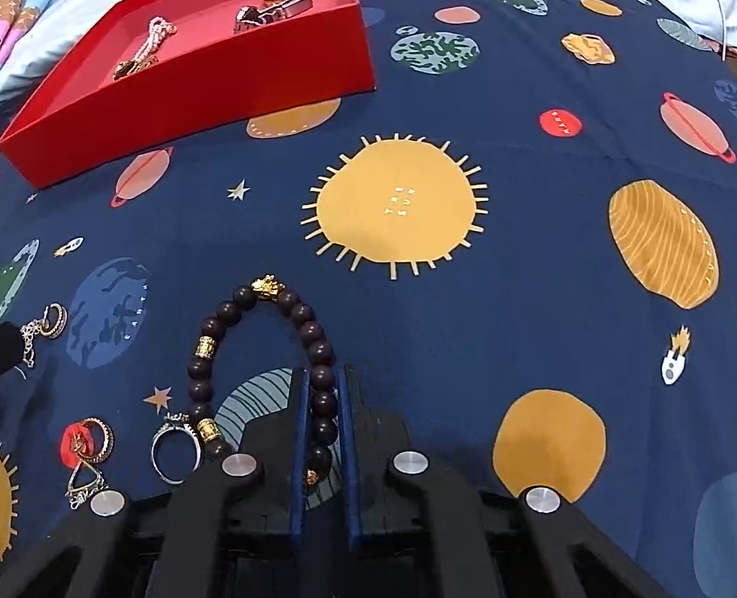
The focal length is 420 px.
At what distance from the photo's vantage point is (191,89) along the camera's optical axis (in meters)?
0.18

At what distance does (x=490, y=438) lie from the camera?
4.46 inches

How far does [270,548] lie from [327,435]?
5.9 centimetres

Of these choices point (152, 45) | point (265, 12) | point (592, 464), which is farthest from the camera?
point (152, 45)

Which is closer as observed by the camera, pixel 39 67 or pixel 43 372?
pixel 43 372

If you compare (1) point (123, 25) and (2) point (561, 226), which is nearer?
(2) point (561, 226)

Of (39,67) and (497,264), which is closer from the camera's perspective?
(497,264)

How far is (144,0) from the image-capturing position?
30.2cm

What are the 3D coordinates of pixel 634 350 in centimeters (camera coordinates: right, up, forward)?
(8.5, -1.7, 11.6)

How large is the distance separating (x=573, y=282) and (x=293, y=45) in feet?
0.51

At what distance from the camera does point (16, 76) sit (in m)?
0.33

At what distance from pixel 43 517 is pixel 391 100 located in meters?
0.24

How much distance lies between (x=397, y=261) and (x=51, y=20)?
2.137 feet

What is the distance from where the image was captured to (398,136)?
177 mm

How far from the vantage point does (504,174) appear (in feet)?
0.52

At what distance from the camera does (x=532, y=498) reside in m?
0.07

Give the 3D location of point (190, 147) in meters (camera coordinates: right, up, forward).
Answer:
(-0.092, 0.080, 0.200)

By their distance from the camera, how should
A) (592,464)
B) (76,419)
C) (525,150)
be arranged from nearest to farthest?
1. (592,464)
2. (76,419)
3. (525,150)

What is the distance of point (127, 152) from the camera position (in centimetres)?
20.9

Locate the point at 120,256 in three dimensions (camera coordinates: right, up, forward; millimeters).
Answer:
(-114, 19, 173)

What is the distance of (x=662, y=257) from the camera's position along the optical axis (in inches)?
5.10

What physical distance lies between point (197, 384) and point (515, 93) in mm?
190

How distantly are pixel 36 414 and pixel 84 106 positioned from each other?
0.16 metres
